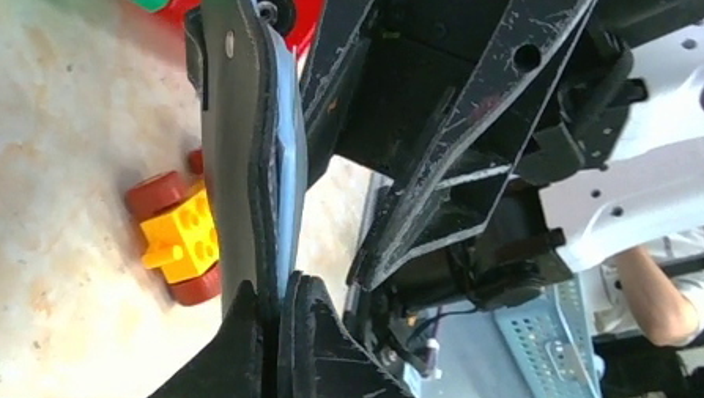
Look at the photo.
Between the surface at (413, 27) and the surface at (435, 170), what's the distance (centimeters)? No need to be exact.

It comes to 6 centimeters.

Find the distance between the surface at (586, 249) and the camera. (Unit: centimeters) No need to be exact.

Its depth is about 50 centimeters.

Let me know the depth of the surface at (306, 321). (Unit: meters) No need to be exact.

It's about 0.12 meters away.

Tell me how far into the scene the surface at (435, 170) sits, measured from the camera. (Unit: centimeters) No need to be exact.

19 centimeters from the camera.

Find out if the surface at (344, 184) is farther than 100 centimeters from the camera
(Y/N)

N

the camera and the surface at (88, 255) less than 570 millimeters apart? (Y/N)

Y

